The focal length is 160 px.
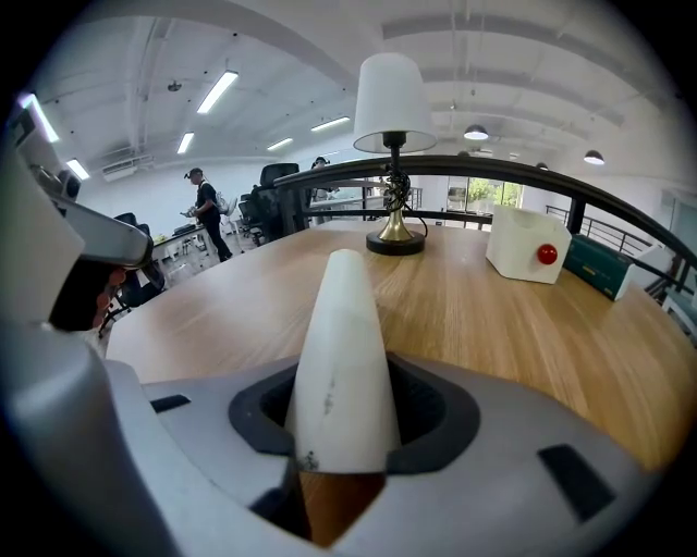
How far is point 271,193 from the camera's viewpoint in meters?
1.155

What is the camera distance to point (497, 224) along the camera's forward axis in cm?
23.2

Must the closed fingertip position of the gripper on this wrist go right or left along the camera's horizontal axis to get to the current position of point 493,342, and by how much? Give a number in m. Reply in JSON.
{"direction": "right", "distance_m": 0.139}

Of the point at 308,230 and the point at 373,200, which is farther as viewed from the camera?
the point at 373,200

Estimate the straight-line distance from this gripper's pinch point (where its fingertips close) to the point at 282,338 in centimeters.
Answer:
7.1

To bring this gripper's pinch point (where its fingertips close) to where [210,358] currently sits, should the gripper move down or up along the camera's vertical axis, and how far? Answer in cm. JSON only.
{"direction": "down", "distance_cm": 2.8}

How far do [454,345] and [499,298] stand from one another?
0.372 ft

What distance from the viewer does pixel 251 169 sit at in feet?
14.919

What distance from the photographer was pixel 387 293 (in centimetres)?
20.4

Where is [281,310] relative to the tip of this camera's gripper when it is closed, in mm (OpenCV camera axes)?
(-75, -11, 78)

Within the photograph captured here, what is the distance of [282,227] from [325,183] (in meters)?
0.713

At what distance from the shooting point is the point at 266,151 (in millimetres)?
4490

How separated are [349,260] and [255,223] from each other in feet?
14.963

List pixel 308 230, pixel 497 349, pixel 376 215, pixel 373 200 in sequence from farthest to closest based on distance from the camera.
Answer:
pixel 373 200 > pixel 376 215 > pixel 308 230 > pixel 497 349

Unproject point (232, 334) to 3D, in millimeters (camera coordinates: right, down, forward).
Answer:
(-127, 64, 150)

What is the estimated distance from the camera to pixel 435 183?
15.643 feet

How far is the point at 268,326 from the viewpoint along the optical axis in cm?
16.1

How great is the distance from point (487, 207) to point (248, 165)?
8.029m

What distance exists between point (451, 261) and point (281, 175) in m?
1.346

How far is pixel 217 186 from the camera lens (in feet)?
13.050

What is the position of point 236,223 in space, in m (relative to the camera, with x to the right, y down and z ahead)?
(-3.278, -1.485, 4.092)

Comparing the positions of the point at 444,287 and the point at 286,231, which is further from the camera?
the point at 286,231

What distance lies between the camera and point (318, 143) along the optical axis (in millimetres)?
4415

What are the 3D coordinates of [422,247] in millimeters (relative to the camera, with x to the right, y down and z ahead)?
(147, -56, 320)

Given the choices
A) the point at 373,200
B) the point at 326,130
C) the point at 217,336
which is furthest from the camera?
the point at 326,130

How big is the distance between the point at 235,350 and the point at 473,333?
0.228m

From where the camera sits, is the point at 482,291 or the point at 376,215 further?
the point at 376,215
